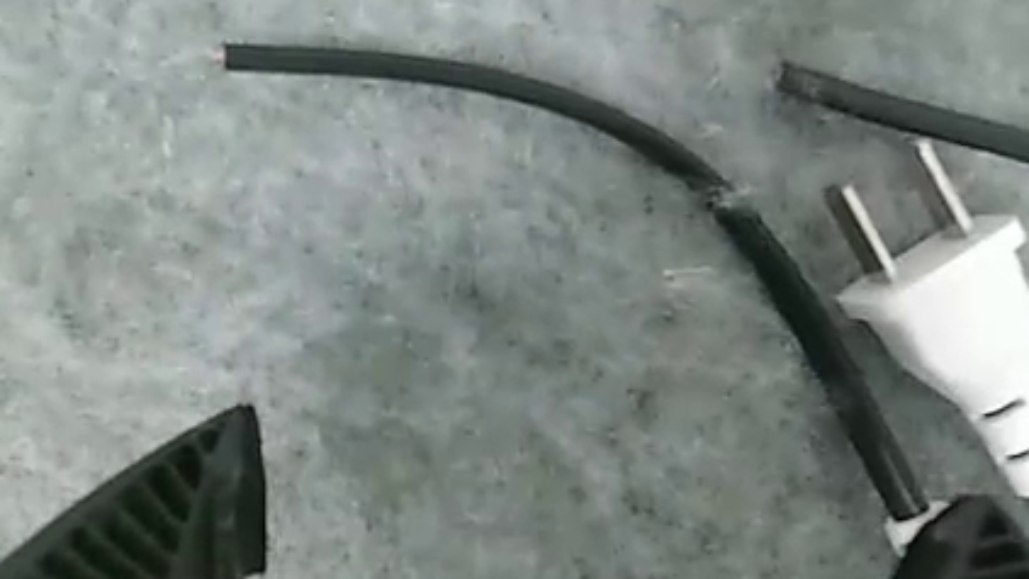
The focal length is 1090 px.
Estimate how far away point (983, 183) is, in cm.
16.6
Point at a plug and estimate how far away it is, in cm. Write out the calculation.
Location: (952, 305)
Edge pixels: (913, 373), (1024, 267)
Apparent size = √((1024 - 913)² + (373 - 267)²) = 153 px
Actual size ≈ 2.1 cm
Depth = focal length × actual size / apparent size = 1090 × 2.1 / 153 = 15.0 cm
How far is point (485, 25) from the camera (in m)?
0.156
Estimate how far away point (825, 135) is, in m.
0.163
